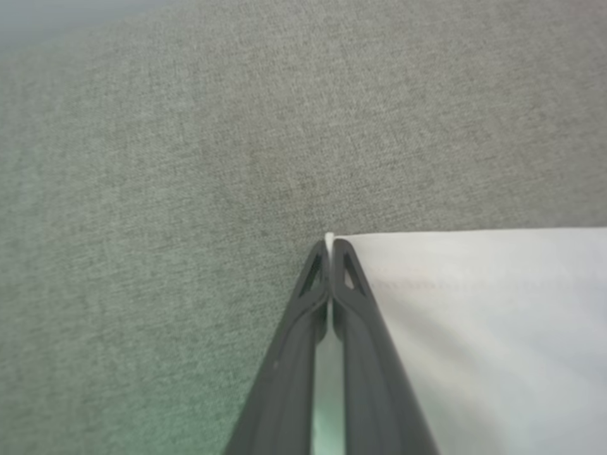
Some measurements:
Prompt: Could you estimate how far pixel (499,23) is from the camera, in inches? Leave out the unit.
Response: 4.3

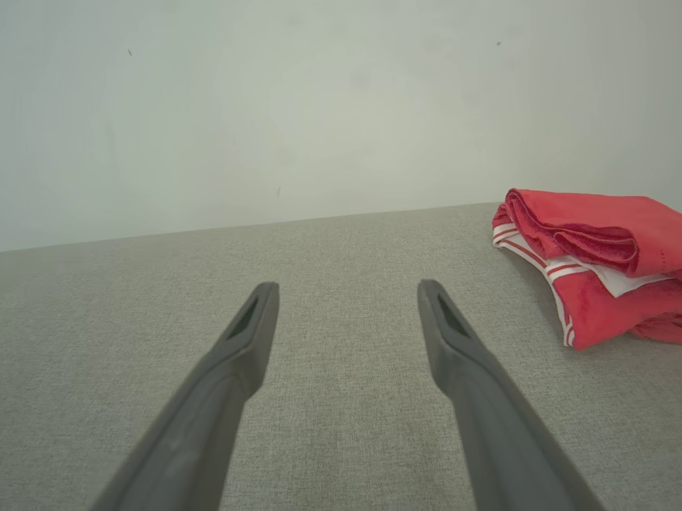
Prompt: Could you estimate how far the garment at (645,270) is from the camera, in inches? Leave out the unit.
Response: 7.3

